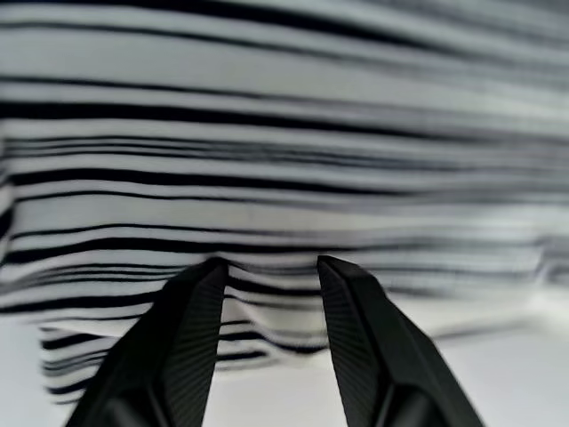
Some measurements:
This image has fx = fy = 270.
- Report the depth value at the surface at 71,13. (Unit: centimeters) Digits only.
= 6.7
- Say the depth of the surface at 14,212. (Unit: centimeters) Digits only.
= 8.4
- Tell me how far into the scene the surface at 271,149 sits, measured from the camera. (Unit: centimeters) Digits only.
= 8.2
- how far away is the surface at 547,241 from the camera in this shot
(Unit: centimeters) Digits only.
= 11.1
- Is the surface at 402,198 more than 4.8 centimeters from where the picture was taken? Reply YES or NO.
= YES.
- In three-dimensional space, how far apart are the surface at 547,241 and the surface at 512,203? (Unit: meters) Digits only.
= 0.031
